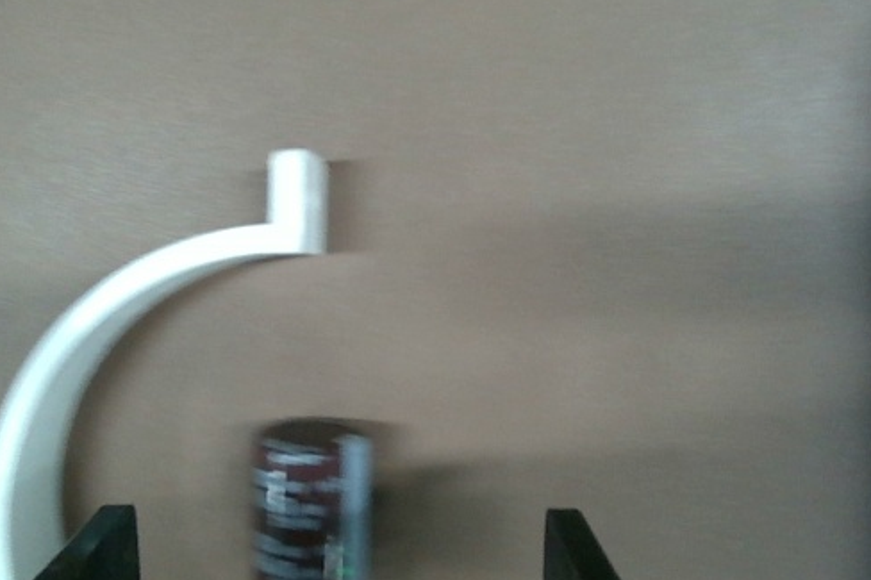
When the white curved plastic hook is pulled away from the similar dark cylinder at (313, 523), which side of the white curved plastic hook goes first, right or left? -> Left.
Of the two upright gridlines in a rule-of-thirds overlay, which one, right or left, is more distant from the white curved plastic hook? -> Right.
